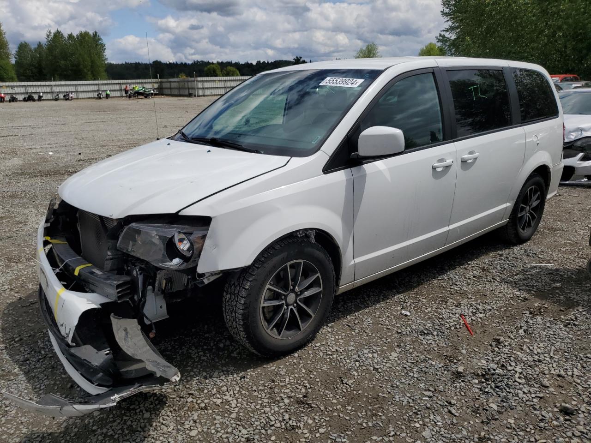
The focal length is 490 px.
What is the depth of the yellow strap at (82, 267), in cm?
284.4
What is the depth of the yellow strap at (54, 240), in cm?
323.8
